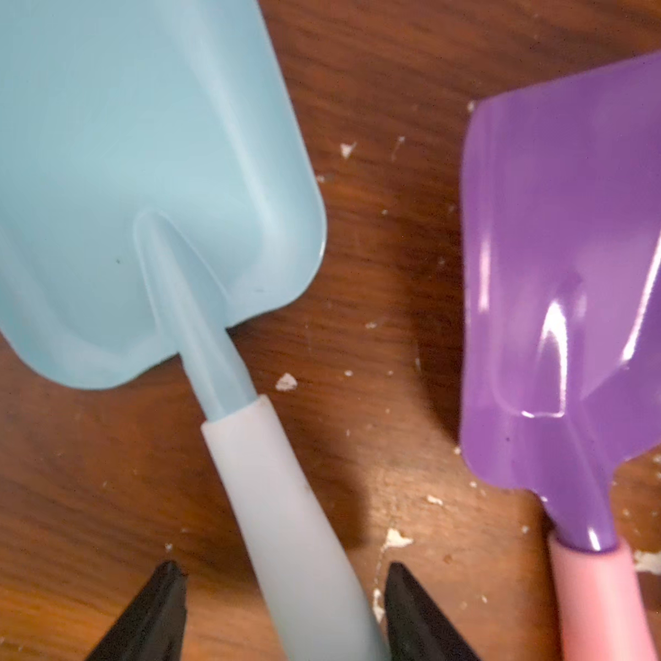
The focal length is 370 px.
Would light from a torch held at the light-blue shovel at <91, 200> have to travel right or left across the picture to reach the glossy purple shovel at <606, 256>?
right
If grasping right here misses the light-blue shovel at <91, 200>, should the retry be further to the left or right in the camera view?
left
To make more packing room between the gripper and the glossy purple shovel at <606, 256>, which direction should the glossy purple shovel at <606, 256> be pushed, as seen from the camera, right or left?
right
